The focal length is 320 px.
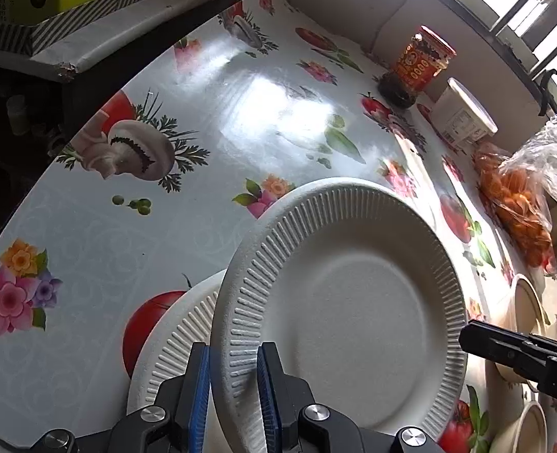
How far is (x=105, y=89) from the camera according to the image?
1.113 feet

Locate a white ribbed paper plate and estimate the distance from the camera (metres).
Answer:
(356, 318), 0.158 metres

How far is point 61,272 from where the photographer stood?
14.5 centimetres

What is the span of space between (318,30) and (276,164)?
0.421 meters

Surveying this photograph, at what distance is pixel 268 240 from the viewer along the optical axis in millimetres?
136

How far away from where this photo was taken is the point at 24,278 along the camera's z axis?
132 mm

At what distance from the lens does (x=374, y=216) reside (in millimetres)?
177

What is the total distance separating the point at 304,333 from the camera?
0.142 meters

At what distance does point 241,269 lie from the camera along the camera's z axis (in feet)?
0.413

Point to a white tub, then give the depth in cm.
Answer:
[465, 117], 43.9 cm

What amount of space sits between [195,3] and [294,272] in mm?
501

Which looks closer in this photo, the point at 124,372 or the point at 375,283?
the point at 124,372

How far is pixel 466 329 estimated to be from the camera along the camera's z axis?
167 mm

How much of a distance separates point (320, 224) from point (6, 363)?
0.590ft

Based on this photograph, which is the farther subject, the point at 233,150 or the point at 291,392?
the point at 233,150

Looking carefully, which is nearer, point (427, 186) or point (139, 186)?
point (139, 186)

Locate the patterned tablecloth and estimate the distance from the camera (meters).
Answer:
(108, 256), 0.162 meters

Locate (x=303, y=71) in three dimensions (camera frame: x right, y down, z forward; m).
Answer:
(0.037, -0.198, 0.373)

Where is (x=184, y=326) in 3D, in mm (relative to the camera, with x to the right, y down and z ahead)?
(-42, 45, 133)

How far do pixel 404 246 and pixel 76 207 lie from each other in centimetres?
20.3

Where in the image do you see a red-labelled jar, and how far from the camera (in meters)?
(421,64), 0.394 meters
